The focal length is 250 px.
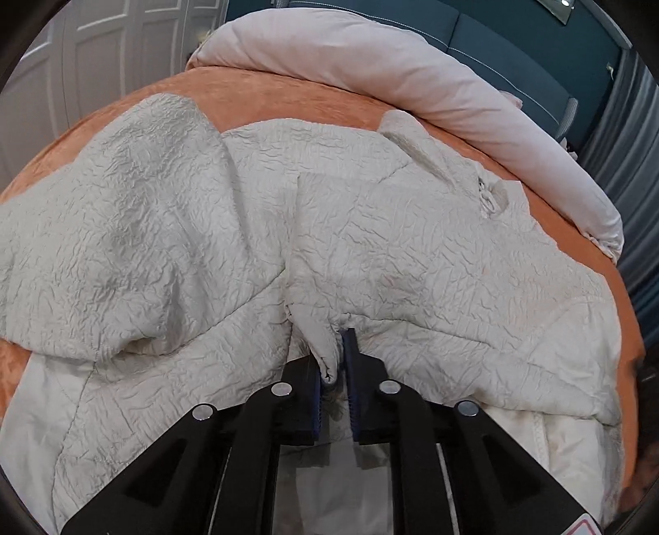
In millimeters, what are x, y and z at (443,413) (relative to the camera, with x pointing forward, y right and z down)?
(68, 36, 43)

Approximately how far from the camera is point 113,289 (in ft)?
0.261

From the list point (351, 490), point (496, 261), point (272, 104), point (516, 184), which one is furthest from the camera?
point (272, 104)

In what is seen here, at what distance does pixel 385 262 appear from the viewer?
0.442ft

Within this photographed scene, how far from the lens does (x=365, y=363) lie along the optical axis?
3.61 inches

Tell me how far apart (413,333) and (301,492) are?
92 mm

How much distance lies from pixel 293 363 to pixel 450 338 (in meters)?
0.083

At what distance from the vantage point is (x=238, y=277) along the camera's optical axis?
12.1cm

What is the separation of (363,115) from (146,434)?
49.4 cm

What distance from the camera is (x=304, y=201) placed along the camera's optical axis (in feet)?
0.479

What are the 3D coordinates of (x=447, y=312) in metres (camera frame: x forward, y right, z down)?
(0.130, 0.064, 0.019)

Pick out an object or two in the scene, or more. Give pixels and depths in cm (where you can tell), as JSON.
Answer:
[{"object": "orange bedspread", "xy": [288, 99], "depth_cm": 36.3}, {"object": "pale pink duvet", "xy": [412, 74], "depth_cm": 42.7}, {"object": "teal headboard", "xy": [515, 50]}]

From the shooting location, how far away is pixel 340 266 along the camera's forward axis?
0.127 metres

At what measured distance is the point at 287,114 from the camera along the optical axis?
0.314 m

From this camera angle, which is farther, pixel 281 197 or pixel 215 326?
pixel 281 197

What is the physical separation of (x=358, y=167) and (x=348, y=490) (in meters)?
0.213

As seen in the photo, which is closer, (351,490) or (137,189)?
(351,490)

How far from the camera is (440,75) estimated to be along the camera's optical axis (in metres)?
0.411
